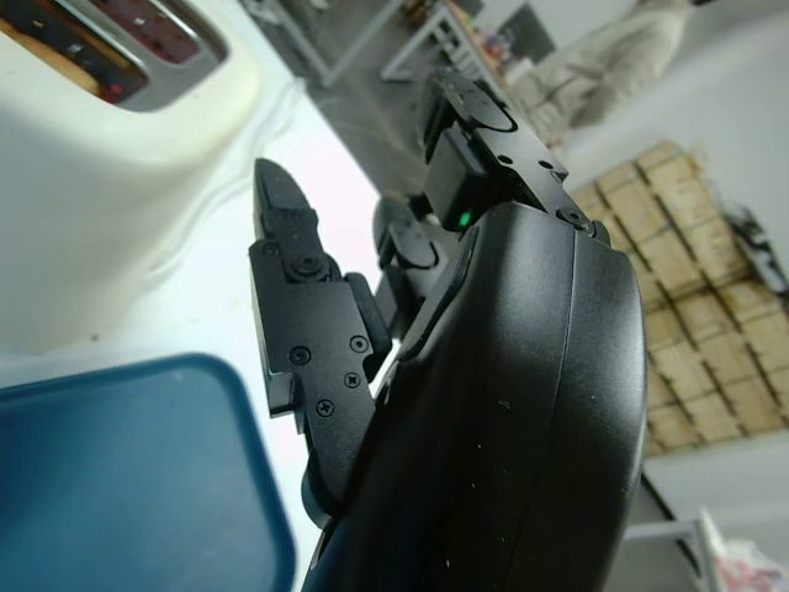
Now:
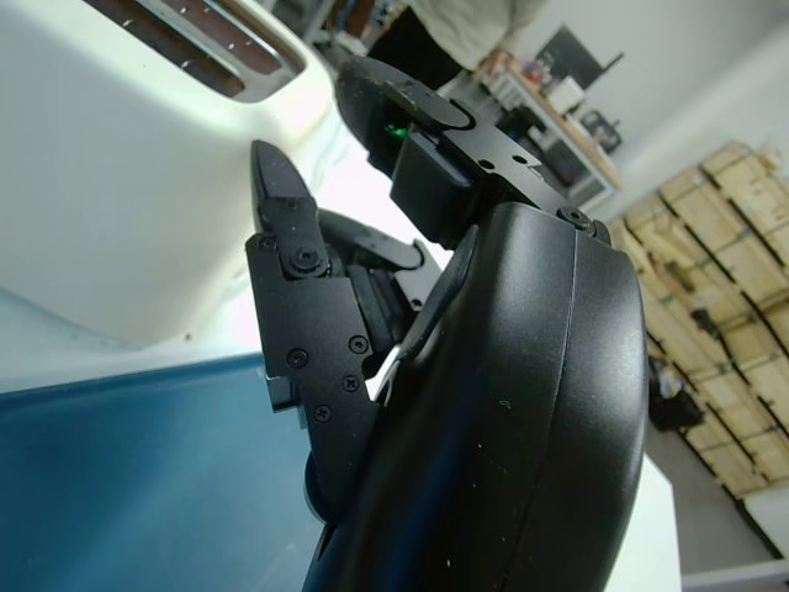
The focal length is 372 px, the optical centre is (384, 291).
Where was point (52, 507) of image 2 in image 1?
out of view
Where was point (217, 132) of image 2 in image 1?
[105, 148]
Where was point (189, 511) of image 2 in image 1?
[92, 528]
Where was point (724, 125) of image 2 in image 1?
[661, 124]
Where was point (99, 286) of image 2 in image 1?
out of view
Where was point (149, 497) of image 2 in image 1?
[47, 516]
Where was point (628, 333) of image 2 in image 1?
on the gripper
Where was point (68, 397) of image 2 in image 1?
out of view
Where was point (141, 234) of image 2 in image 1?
[21, 246]
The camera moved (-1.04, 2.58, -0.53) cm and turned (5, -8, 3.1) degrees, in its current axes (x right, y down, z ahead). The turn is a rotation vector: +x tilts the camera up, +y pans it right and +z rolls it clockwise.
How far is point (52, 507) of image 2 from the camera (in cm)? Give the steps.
Match in image 1: out of view, so can't triangulate
Depth ≈ 15.8 cm
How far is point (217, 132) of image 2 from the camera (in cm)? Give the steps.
Match in image 1: (105, 148)
Lens distortion: small
With the camera's turn undone = (105, 148) rotated by (-5, 8, -3.1) degrees = (179, 207)
Shift in y = 207 - 132 = 75 px
Pixels from centre = 207 - 291 = -84 px
Depth = (focal length · move down - pixels from centre · move ahead) / shift = (372 · 2.58 - (-84) · (-0.53)) / 75 = (959.76 - 44.52) / 75 = 915.24 / 75 = 12.2 cm
